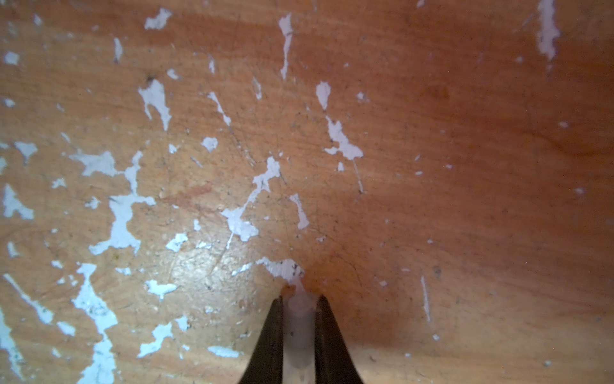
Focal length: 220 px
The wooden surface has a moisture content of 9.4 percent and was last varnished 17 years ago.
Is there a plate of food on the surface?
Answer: No, there isn't one.
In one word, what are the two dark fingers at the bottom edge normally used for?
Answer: Gripping
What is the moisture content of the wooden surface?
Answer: The wooden surface has a moisture content of 9.4 percent.
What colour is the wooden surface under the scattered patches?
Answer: The wooden surface is an orange-brown colour.
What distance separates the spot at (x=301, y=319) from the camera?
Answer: around 96mm
